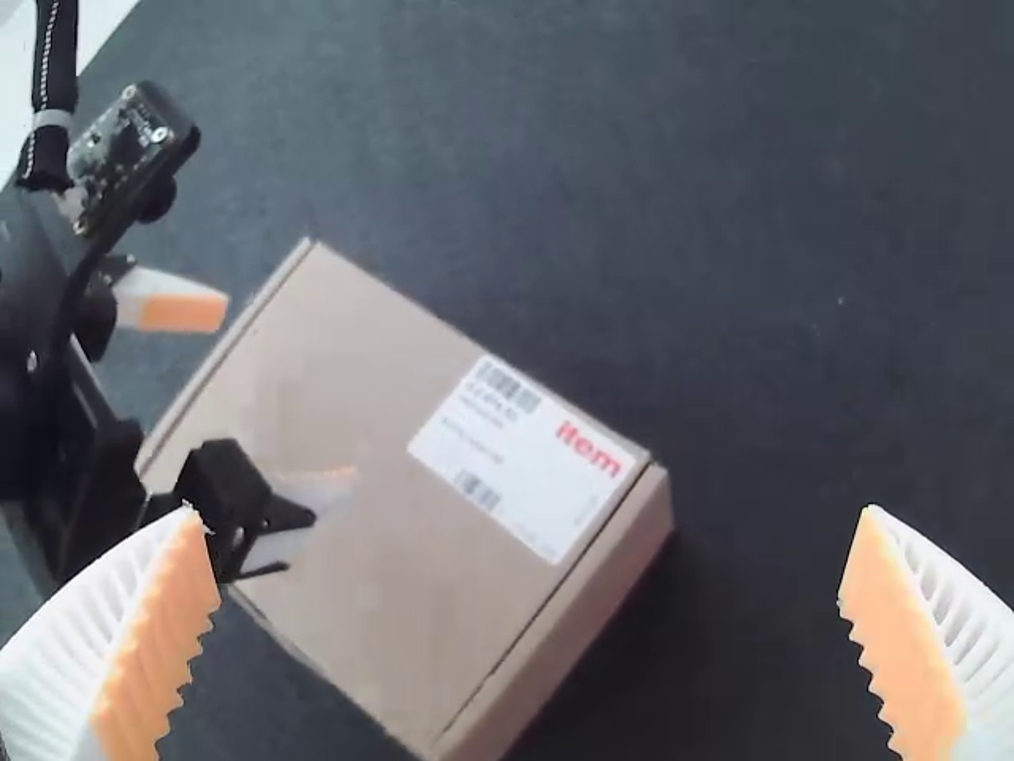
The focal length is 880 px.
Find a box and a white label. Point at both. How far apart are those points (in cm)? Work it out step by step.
Box: at (430, 525), depth ≈ 28.8 cm
White label: at (523, 452), depth ≈ 29.2 cm
Offset in the image plane ≈ 3.9 cm
Depth offset = 29.2 - 28.8 = 0.4 cm
Straight-line distance = sqrt(offset in the image plane^2 + depth offset^2) = sqrt(3.9^2 + 0.4^2) = 3.9 cm
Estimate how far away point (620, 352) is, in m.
0.40
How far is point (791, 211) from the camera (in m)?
0.41
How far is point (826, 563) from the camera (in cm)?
34.4
